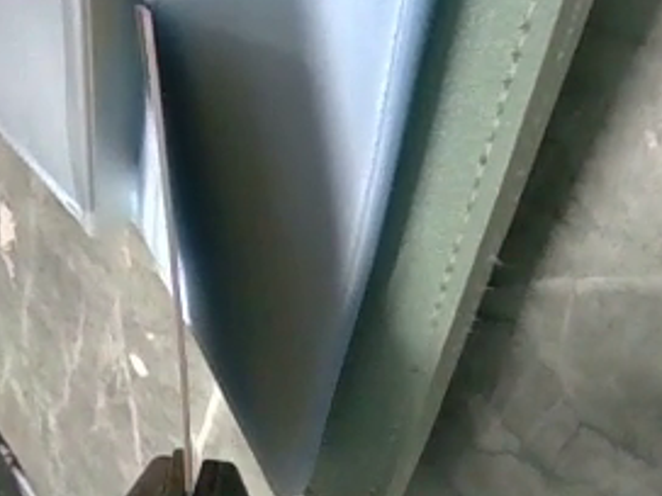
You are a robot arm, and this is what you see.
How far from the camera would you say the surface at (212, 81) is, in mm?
Its depth is about 138 millimetres.
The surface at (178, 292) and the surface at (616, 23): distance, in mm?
About 84 millimetres apart.
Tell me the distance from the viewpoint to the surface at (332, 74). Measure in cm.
The camera is 11.1 centimetres from the surface at (332, 74).
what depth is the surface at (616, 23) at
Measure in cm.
It's 9.6 centimetres away.
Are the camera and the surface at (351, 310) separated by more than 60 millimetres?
Yes.
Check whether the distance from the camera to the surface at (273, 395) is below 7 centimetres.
No.
